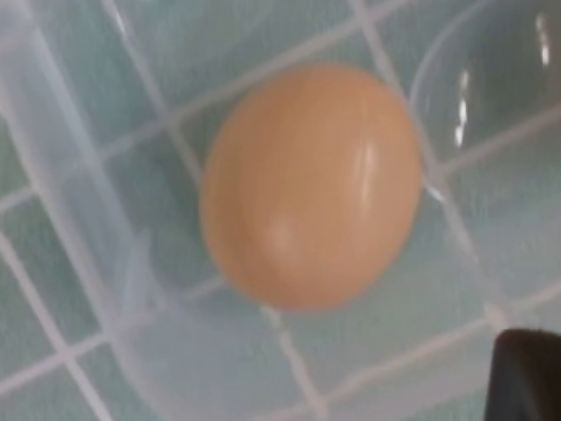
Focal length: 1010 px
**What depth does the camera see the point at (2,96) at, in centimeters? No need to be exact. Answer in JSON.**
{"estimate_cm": 22}

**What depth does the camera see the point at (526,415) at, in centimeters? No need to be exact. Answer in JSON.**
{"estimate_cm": 10}

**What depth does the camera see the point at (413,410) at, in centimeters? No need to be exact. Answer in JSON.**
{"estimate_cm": 24}

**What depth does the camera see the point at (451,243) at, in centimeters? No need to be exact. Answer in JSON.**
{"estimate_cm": 23}

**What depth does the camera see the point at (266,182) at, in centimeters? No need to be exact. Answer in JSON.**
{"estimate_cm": 19}

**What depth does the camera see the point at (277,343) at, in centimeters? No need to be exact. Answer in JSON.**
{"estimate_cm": 24}

